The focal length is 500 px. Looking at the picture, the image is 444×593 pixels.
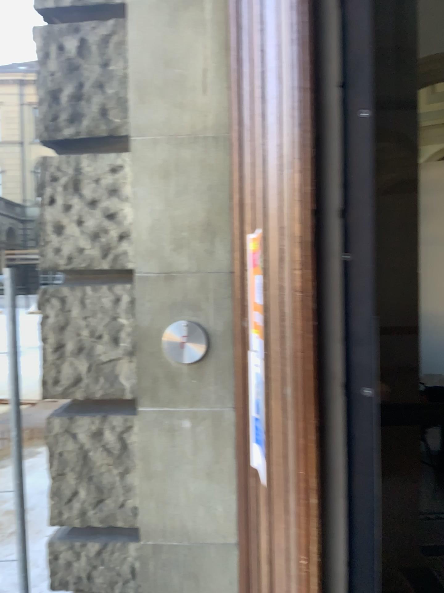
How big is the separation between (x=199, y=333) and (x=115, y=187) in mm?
653

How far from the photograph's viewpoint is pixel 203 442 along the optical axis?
185 cm

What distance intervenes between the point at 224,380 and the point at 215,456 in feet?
0.95

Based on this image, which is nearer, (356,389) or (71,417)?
(356,389)

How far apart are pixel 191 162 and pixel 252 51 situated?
74 cm

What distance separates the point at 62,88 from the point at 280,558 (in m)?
1.84

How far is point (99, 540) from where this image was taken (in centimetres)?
196

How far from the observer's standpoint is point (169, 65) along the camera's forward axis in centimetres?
183

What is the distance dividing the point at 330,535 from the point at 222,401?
1.31 metres

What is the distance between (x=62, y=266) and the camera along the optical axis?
1967mm

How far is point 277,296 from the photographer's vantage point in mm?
685

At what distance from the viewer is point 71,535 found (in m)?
1.97

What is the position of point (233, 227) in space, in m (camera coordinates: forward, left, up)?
(0.95, -0.02, 0.12)

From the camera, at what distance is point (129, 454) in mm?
1941

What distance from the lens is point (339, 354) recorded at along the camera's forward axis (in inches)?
20.4

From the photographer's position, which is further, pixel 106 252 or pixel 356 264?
pixel 106 252

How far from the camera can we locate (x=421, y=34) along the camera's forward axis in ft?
7.90

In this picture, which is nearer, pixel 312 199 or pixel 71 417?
pixel 312 199

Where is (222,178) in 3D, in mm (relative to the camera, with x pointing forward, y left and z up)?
(1838, -4, 414)

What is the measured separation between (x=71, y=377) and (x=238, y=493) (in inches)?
40.2

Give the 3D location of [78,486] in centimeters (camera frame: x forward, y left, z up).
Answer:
(196, 56, -78)
